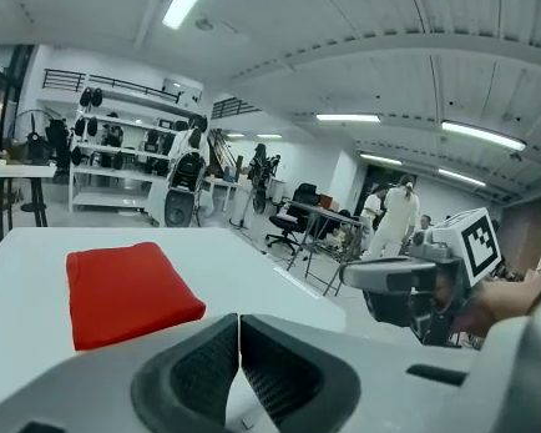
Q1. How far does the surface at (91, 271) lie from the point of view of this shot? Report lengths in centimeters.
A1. 23.1

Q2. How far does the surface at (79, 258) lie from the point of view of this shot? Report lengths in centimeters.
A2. 23.8

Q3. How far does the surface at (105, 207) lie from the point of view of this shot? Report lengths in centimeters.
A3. 237.2

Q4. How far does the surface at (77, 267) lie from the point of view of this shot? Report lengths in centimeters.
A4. 21.9

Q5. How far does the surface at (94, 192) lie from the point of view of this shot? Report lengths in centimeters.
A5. 235.6

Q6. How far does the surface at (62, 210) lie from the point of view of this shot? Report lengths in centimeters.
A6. 175.0

